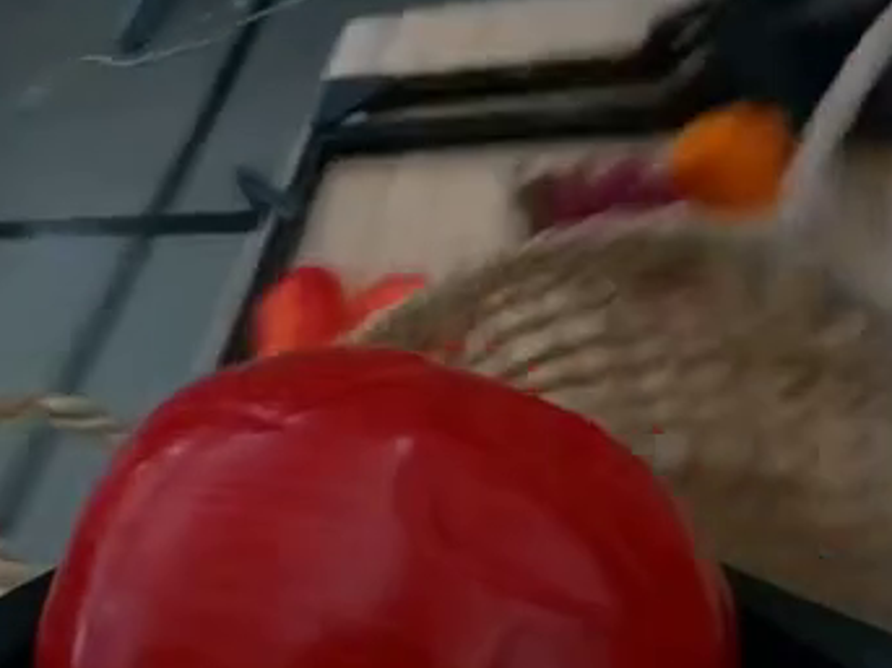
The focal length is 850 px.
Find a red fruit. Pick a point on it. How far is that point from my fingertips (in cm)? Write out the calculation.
Where the fingertips would meet: at (404, 599), depth ≈ 11.0 cm
Red fruit: at (383, 625), depth ≈ 6.9 cm
Forward = object depth − fingertip depth = 6.9 − 11.0 = -4.1 cm
Right of the fingertips ≈ -0.5 cm
Down from the fingertips ≈ -0.5 cm
Distance = √(forward² + right² + down²) = √((-4.1)² + (-0.5)² + (-0.5)²) = 4.2 cm
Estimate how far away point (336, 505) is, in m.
0.072
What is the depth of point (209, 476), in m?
0.075
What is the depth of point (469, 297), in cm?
33.7
